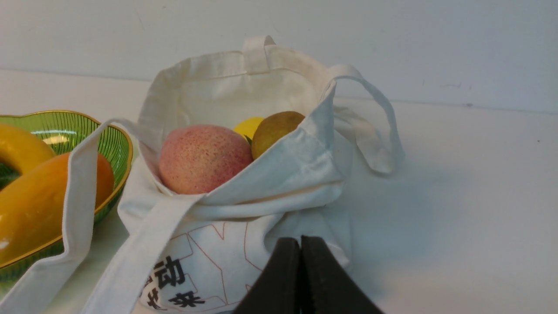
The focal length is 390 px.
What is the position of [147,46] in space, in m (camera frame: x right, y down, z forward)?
(-0.207, -0.175, 0.589)

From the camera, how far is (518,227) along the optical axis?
0.356 meters

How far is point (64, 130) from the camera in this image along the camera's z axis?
438mm

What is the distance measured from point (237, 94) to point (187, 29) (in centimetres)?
19.3

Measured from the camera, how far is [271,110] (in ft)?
1.449

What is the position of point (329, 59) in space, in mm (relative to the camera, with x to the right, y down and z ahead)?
(58, -146, 550)

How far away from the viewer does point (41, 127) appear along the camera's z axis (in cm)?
44.0

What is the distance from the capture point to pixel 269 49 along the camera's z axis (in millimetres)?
395

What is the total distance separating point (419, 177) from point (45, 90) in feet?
1.793

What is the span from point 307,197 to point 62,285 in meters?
0.205

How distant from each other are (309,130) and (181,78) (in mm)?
214

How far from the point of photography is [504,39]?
1.620 feet

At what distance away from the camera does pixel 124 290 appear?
0.221 meters

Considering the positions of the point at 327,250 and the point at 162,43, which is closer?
the point at 327,250

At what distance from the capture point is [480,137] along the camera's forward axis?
0.484 m

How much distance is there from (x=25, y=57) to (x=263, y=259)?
0.619 metres

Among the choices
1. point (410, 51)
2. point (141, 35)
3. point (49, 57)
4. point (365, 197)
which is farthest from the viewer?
point (49, 57)

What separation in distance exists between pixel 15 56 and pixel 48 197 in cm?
47.7

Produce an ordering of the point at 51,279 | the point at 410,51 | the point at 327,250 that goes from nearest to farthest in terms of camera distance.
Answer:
the point at 327,250 < the point at 51,279 < the point at 410,51

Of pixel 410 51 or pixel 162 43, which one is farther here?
pixel 162 43

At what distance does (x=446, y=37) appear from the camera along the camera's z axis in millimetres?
505

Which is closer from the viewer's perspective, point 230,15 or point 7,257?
point 7,257

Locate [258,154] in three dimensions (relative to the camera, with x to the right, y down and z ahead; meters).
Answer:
(-0.022, -0.008, 0.296)
